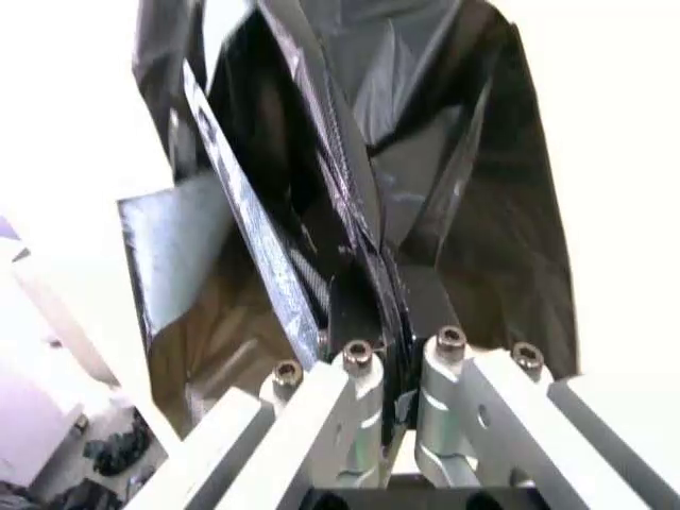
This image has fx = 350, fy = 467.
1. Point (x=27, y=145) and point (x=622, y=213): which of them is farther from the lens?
point (x=27, y=145)
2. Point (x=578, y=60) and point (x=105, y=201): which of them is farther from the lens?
point (x=105, y=201)
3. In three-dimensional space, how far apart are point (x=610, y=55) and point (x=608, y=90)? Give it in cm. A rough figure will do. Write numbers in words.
two centimetres
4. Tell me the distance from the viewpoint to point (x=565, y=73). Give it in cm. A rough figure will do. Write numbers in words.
thirty-two centimetres
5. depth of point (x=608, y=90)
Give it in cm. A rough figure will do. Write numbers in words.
thirty-two centimetres
